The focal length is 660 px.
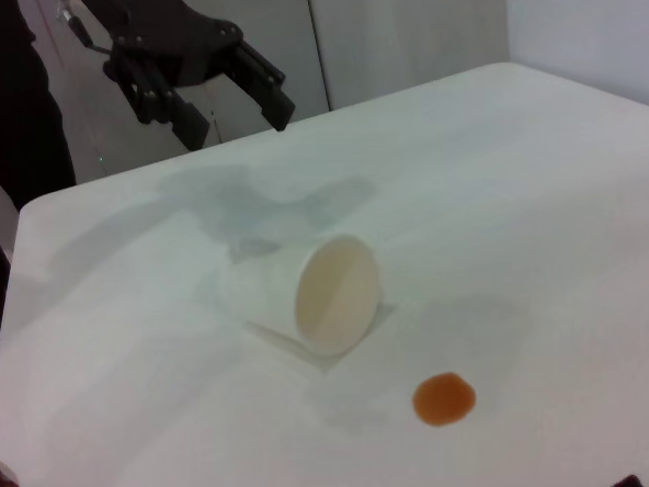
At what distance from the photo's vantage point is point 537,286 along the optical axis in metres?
0.42

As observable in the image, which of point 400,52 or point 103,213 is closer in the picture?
point 103,213

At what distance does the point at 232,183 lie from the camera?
2.155ft

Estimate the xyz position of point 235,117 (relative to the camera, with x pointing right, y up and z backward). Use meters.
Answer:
(-0.286, 0.402, -2.129)

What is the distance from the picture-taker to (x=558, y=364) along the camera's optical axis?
360mm

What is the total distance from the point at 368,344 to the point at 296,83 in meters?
1.78

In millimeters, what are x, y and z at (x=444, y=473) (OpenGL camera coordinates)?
(56, -107, -310)

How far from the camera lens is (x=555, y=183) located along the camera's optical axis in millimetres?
542

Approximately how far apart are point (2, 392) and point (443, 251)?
0.31 meters

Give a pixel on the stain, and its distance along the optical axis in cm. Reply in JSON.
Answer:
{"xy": [442, 398], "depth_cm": 35.2}

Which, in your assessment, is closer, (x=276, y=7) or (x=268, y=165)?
(x=268, y=165)

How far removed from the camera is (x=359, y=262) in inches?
16.46

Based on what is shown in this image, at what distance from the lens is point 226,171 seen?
689 millimetres

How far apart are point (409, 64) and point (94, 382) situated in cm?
128.1

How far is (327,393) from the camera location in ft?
1.22

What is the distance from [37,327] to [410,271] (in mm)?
272

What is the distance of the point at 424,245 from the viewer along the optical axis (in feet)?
1.61

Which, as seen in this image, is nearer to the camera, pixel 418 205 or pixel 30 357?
pixel 30 357
